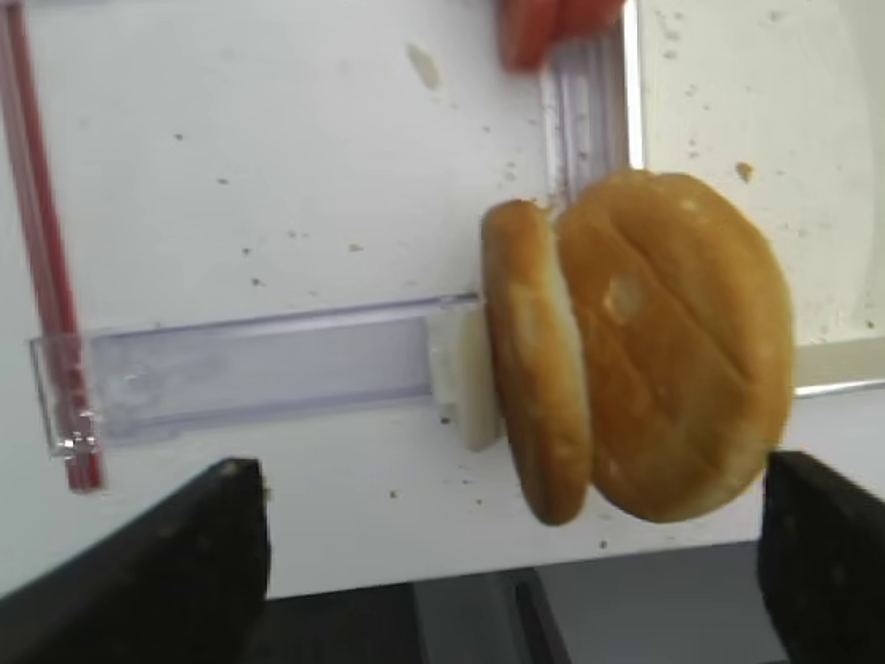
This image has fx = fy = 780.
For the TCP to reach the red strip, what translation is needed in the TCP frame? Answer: Left: 5.8 inches / up: 0.4 inches / forward: 5.5 inches
